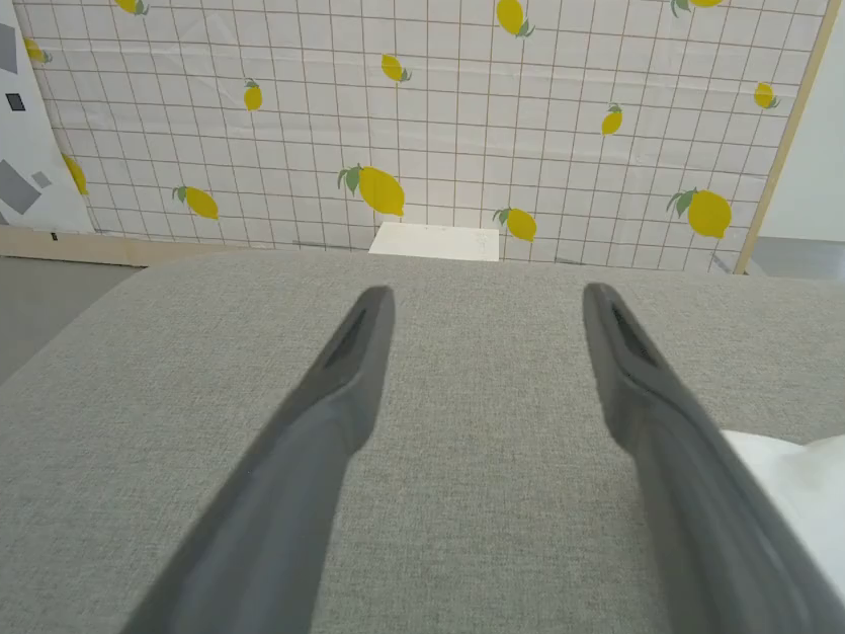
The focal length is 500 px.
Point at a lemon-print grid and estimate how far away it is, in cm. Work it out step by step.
Pixel: (158, 128)
Edges: (41, 66), (788, 108)
Apparent span = sqrt((788 - 41)^2 + (108 - 66)^2) = 748 px
True span: about 122.6 cm
Depth = focal length * true span / apparent span = 500 * 122.6 / 748 = 82.0 cm
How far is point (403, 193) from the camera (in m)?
0.89
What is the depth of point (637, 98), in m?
0.79
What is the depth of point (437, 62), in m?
0.77
